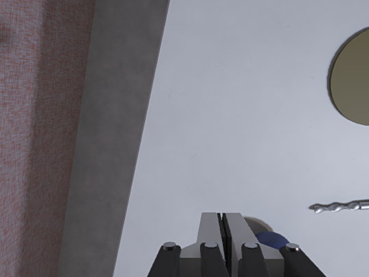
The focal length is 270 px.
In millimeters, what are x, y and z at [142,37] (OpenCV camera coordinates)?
(-141, -334, 904)

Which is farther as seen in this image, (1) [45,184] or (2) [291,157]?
(1) [45,184]

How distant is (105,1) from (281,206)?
2.817 feet

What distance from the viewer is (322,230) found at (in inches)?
12.48

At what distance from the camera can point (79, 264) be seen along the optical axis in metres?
1.123

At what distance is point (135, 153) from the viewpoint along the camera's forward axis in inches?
39.27

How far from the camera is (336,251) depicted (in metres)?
0.322

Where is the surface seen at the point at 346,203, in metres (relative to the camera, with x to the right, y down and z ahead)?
(0.193, 0.077, 0.307)

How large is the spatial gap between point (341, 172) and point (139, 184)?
0.770 ft

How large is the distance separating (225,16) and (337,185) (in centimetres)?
22.7

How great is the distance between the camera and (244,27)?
27.0 centimetres

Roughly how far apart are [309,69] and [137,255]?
0.981ft

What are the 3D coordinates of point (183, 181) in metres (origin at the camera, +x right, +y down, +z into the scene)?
(-0.001, 0.050, 0.312)

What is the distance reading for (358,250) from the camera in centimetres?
32.1

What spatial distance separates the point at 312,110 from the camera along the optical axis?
285mm

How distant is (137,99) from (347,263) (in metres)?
0.785

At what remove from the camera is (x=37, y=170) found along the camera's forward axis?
30.63 inches

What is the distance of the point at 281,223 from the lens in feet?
1.043

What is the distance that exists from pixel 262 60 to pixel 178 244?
0.238 metres
